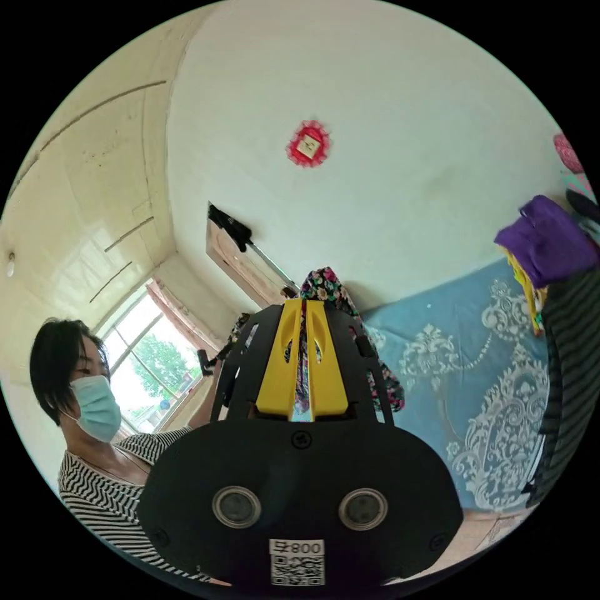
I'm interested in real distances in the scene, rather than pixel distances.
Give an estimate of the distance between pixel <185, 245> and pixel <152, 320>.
Approximately 57.0 inches
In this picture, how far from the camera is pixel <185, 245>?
Approximately 86.1 inches
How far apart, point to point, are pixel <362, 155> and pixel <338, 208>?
Approximately 11.0 inches
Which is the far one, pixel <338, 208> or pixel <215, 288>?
Pixel <215, 288>
